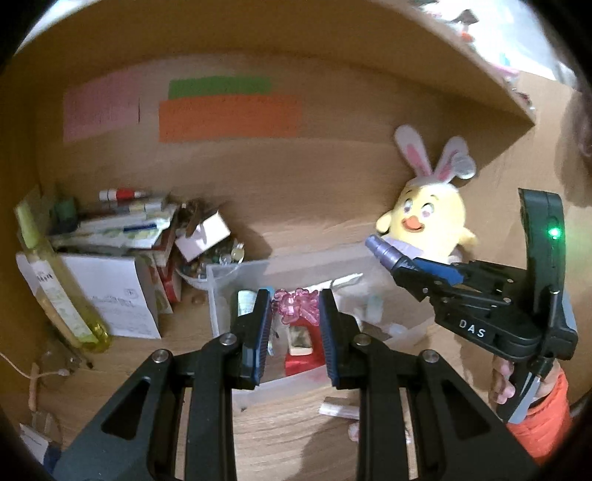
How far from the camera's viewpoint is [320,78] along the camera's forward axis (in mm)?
279

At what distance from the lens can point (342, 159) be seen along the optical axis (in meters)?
0.37

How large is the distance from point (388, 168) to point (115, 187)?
48.2 cm

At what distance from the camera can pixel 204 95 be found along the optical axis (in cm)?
24.6

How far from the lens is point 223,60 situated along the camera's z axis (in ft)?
0.74

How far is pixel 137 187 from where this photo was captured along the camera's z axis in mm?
277

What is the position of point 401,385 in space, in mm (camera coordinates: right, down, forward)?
(37, 52, 62)

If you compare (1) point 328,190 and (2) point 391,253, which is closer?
(2) point 391,253

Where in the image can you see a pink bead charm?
[296, 310]

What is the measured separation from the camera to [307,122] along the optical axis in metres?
0.31

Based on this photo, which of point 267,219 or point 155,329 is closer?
point 155,329

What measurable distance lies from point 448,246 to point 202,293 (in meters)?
0.41

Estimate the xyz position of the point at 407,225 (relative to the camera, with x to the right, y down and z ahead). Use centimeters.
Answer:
(19.7, -2.6, 36.8)

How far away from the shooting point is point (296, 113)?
0.30 m

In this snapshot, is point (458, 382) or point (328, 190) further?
point (328, 190)

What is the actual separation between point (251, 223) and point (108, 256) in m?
0.24

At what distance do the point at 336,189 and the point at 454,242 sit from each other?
23.6cm

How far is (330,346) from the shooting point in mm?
79
